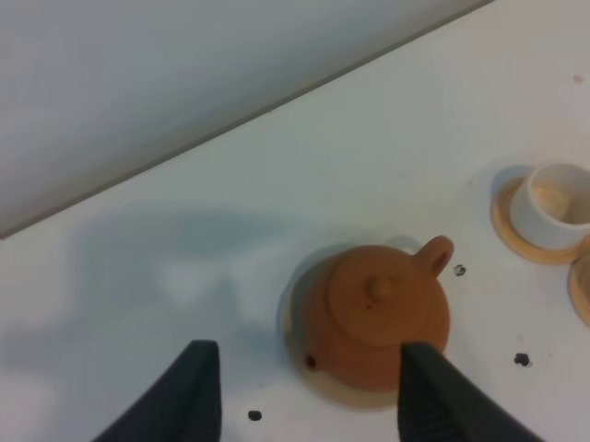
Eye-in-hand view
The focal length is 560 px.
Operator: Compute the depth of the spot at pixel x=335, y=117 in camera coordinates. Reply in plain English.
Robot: Measured from the camera, the spot at pixel x=335, y=117 is 460 millimetres away.
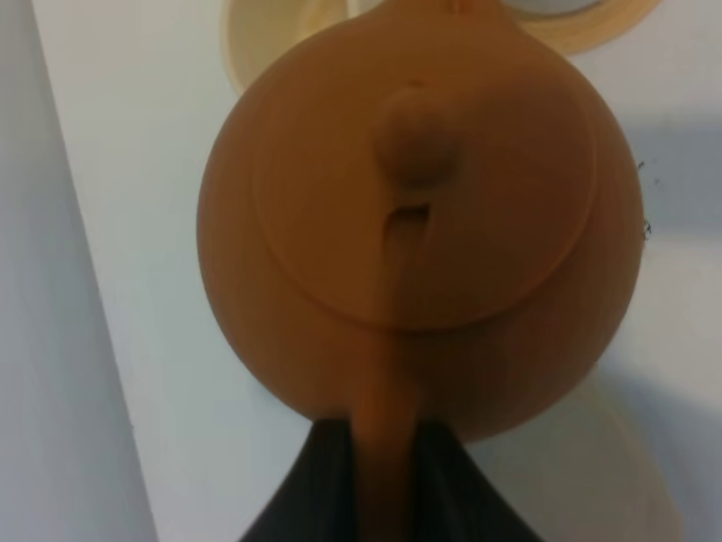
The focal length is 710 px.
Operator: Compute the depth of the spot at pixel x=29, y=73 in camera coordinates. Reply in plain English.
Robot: Measured from the camera, the spot at pixel x=29, y=73 is 393 millimetres away.
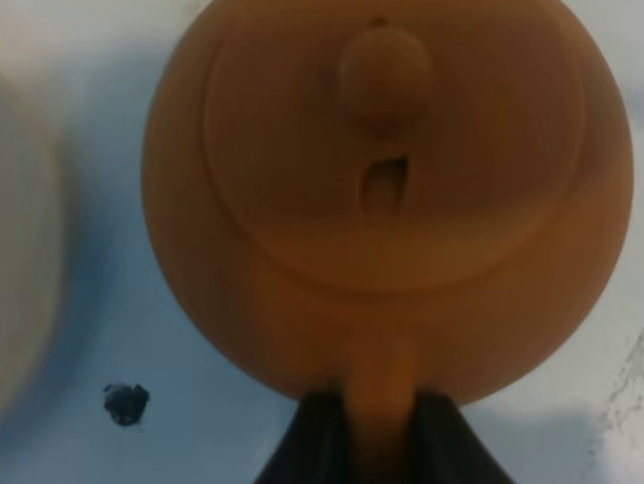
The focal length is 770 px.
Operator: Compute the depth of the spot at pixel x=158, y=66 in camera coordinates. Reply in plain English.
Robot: Measured from the camera, the spot at pixel x=158, y=66 is 190 millimetres away.
